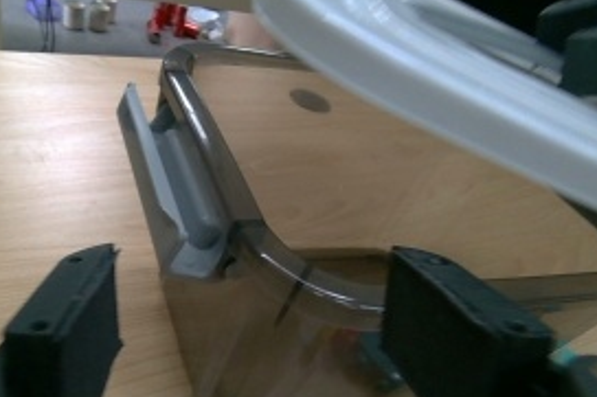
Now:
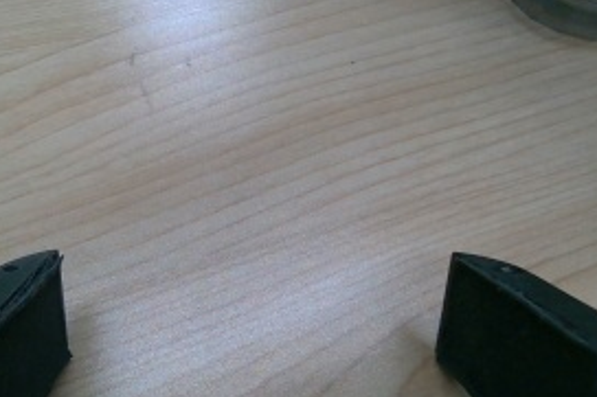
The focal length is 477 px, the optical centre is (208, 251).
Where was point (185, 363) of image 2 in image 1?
out of view
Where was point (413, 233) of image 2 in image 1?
out of view
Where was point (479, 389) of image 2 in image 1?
on the gripper
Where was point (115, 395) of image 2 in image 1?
out of view
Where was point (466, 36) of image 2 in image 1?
out of view
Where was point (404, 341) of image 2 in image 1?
out of view
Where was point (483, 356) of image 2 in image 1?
on the gripper
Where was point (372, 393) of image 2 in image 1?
out of view
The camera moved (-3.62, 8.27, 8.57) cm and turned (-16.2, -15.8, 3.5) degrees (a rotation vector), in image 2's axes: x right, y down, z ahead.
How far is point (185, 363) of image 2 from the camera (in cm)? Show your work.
In image 1: out of view, so can't triangulate
Depth by eye ≈ 10.0 cm
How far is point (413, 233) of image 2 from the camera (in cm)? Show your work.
In image 1: out of view, so can't triangulate
Depth by eye ≈ 11.4 cm
